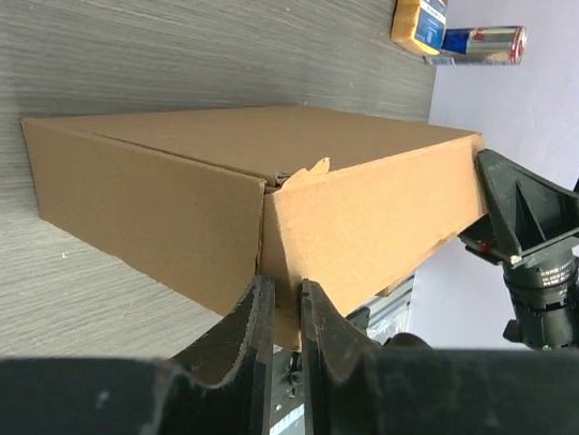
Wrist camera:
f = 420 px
<question>What's the depth of point 405,233 in this frame in m? No need to be exact.</question>
<answer>0.22m.</answer>
<question>What depth does the camera see point 425,61 at in m? No need to be exact.</question>
<answer>0.67m.</answer>
<question>What is the distance between the camera and point 193,240 in m? No need to be exact.</question>
<answer>0.17m.</answer>
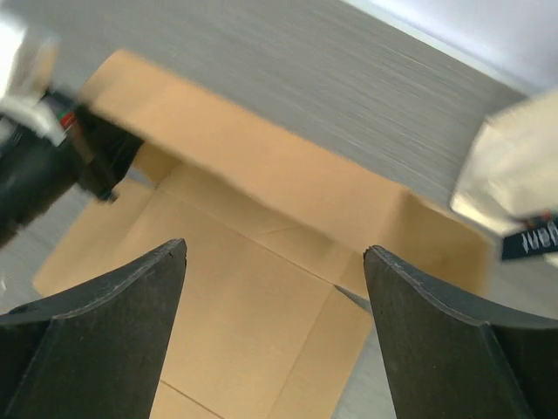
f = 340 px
<question>What's the depth of point 434,55 in this frame in m? No need to be exact.</question>
<answer>0.50m.</answer>
<question>What depth does the camera see point 282,231 at in m? No need to be exact.</question>
<answer>0.42m.</answer>
<question>What is the distance between the camera and point 173,144 in m? No need to be exact.</question>
<answer>0.24m.</answer>
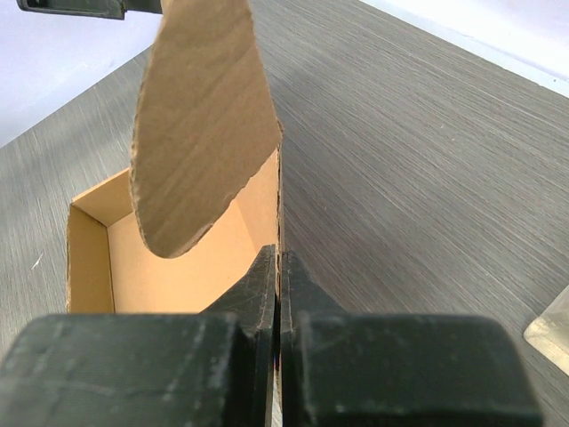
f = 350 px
<question>What's the depth of point 529,194 in this frame in m? No need to be exact.</question>
<answer>0.32m.</answer>
<question>What depth does the camera see point 41,381 at in m? No need to be exact.</question>
<answer>0.03m.</answer>
<question>What is the distance between the camera and point 432,200 in m? No need to be exact.</question>
<answer>0.34m.</answer>
